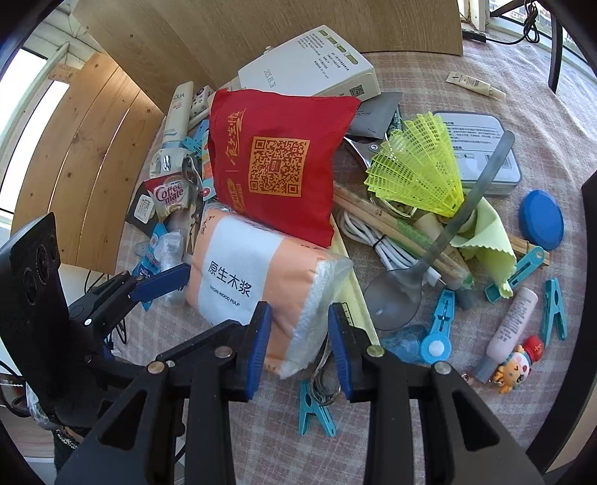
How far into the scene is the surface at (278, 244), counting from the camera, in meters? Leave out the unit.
0.129
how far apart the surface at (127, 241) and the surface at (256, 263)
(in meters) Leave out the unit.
0.354
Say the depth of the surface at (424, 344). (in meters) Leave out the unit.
0.115
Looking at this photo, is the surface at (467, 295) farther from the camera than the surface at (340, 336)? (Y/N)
Y
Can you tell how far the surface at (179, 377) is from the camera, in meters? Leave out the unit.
0.065
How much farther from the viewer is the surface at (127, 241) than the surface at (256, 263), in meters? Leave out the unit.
0.204
